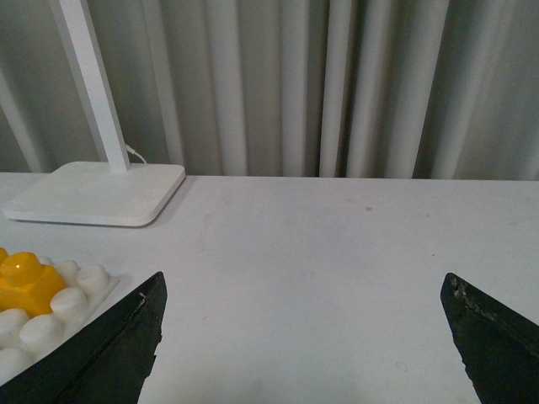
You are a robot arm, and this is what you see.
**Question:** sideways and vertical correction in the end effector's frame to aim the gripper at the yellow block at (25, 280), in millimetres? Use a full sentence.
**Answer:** To center the yellow block at (25, 280) on the tool axis, the gripper moves 198 mm left and 109 mm down.

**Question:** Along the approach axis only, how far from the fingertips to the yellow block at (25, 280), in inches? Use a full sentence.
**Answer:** Projected onto the approach axis, the distance from the fingertips to the yellow block at (25, 280) comes to 4.6 in.

